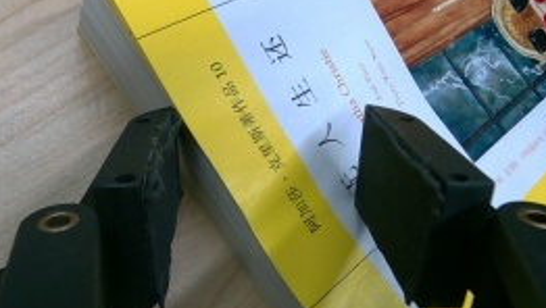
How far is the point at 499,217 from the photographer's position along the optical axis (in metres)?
0.07

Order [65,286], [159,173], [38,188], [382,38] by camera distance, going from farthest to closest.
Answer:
[382,38] > [38,188] > [159,173] > [65,286]

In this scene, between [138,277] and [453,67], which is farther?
[453,67]

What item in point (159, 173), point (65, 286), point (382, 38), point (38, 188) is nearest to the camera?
point (65, 286)

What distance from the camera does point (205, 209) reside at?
0.377ft

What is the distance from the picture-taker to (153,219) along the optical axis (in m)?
0.07

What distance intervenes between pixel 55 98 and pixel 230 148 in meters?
0.05

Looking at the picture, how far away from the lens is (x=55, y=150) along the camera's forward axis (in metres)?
0.11

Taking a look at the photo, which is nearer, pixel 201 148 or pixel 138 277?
pixel 138 277

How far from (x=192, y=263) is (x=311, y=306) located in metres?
0.03

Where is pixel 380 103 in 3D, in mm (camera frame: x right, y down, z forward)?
(29, -14, 125)

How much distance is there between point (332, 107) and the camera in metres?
0.12

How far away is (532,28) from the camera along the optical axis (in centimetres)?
16.4

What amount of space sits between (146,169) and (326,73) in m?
0.06

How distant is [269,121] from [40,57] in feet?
0.20

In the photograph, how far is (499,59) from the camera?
0.499 feet

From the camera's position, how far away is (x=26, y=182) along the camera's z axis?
3.94 inches

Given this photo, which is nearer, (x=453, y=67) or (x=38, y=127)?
(x=38, y=127)

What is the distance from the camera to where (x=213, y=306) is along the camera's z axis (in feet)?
0.35

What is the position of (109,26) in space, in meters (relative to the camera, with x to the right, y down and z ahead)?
(-0.039, -0.030, 0.105)

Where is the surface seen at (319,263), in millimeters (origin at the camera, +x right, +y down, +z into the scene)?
(10, 25, 103)

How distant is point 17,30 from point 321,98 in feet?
0.27
